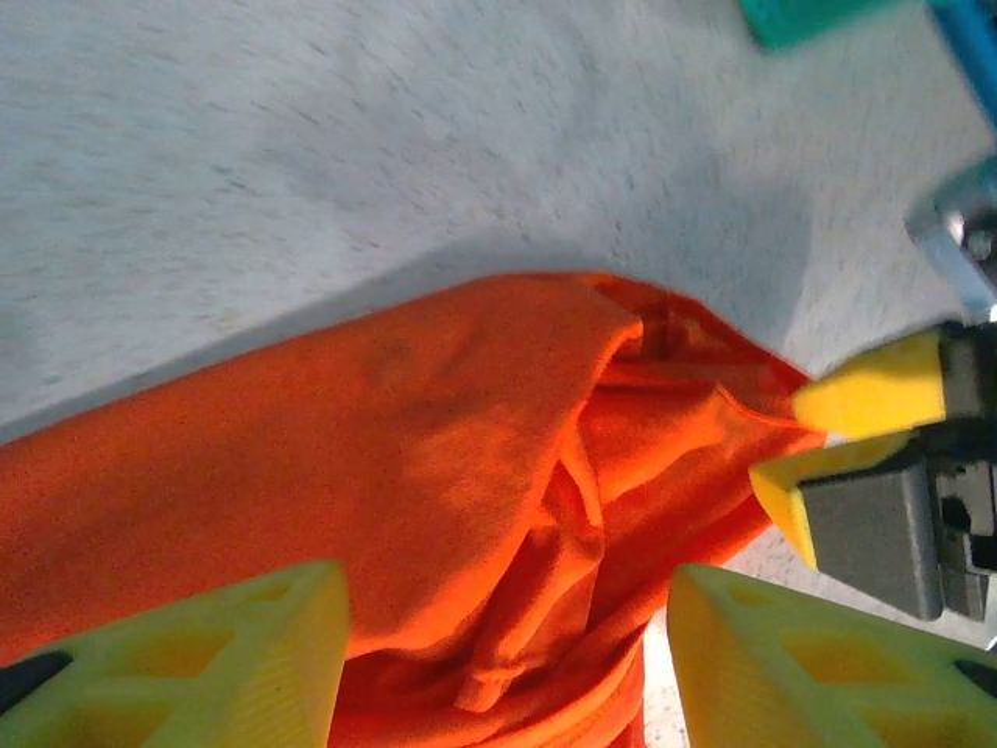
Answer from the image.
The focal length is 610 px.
Operator: What's the forward offset of the orange cloth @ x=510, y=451 from the fingertips along the tool axis?
A) 237 mm
B) 513 mm
C) 110 mm
Robot: C) 110 mm
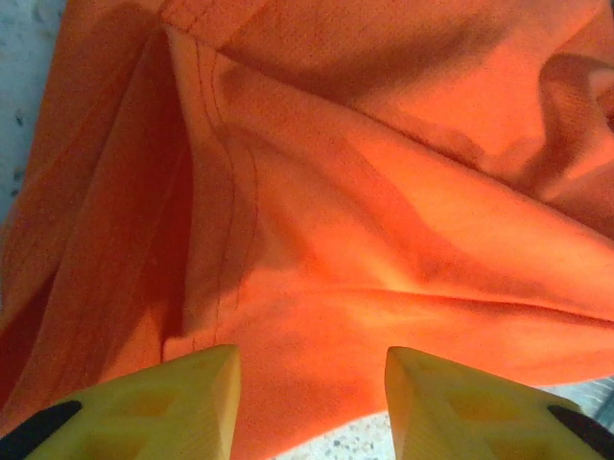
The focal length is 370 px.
Operator: What's the forward offset of the orange cloth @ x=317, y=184 from the fingertips along the tool axis?
A) 9 mm
B) 4 mm
C) 19 mm
D) 42 mm
Robot: D) 42 mm
